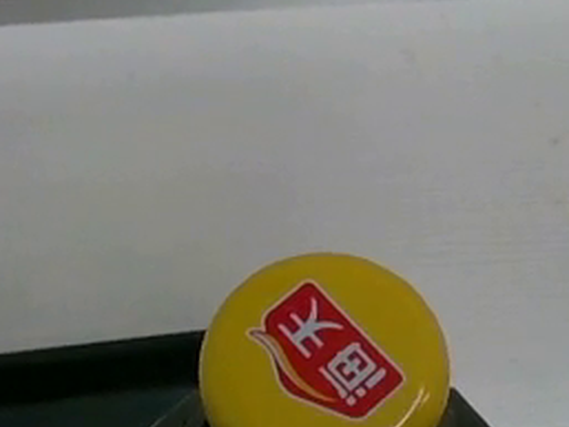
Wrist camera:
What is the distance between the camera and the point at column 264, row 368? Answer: In this image, the depth of the point at column 264, row 368 is roughly 11.8 centimetres.
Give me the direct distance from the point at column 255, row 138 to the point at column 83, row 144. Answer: The point at column 83, row 144 lies at a distance from the point at column 255, row 138 of about 8.1 centimetres.
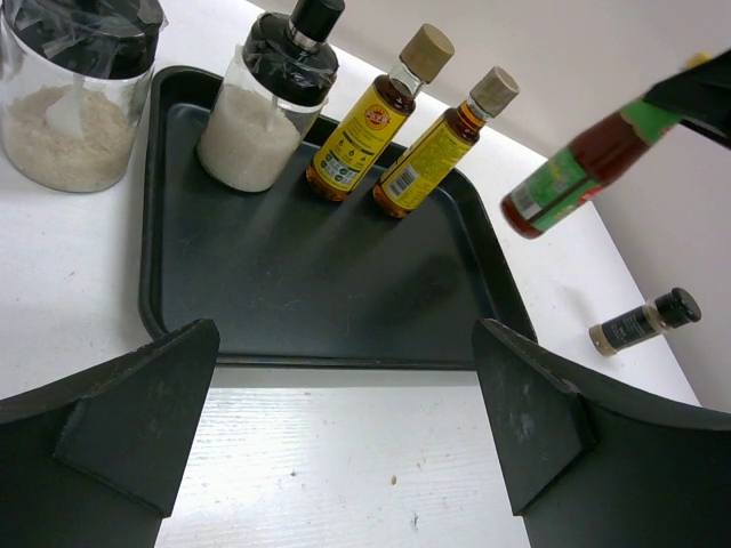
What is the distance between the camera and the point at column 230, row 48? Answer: In this image, the depth of the point at column 230, row 48 is roughly 42.0 centimetres.
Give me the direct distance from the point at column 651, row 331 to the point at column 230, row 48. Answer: The point at column 230, row 48 lies at a distance from the point at column 651, row 331 of about 52.7 centimetres.
